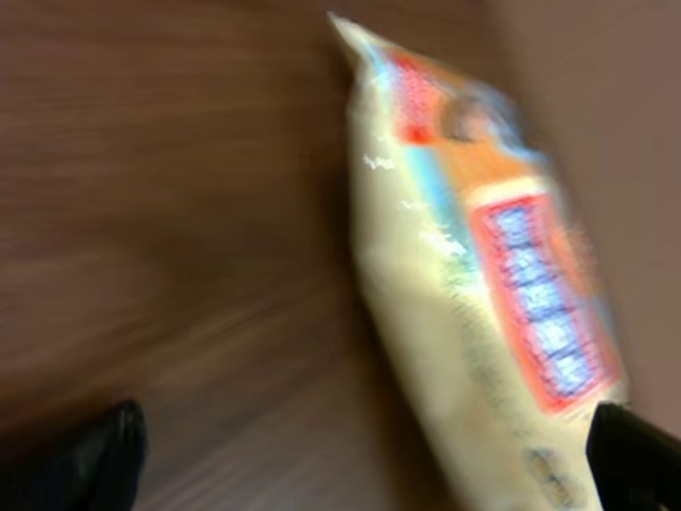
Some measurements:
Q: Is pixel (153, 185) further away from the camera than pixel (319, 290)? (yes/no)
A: no
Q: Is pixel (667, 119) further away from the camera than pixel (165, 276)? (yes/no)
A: yes
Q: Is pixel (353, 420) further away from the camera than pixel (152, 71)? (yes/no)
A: yes
